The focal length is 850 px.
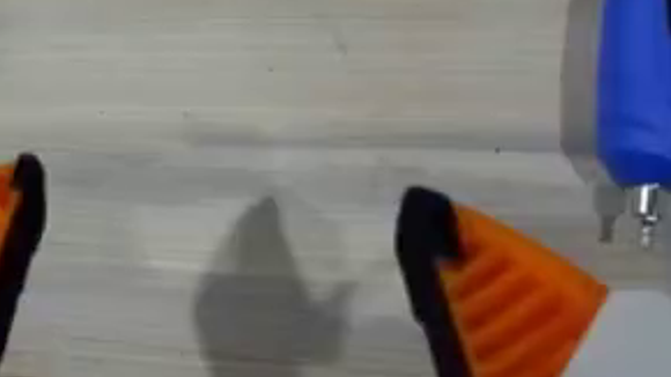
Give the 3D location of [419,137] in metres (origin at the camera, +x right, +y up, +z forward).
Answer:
(0.035, 0.022, 0.367)

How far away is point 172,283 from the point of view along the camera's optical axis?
369 mm

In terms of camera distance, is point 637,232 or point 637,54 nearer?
point 637,54

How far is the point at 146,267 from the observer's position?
14.56 inches

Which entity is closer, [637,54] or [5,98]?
[637,54]

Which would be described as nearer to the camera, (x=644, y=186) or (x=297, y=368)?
(x=644, y=186)

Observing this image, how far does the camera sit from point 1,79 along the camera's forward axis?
37.9 cm

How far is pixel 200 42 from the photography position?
37.5 centimetres

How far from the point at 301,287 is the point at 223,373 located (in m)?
0.050

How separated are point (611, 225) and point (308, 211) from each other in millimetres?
121

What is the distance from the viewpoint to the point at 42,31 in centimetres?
37.9

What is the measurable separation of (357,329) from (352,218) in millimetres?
47

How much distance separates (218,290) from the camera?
36.8 cm

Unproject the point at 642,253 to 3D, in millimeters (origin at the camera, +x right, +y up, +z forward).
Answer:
(120, -25, 360)

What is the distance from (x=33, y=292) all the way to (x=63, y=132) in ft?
0.243

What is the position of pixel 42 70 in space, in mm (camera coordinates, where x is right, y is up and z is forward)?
(-136, 55, 378)

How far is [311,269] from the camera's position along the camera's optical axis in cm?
36.6

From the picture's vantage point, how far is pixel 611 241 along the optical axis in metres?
0.361

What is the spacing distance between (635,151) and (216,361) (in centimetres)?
18.6

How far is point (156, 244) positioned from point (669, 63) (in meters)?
0.215

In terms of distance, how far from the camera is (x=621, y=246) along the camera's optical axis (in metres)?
0.361
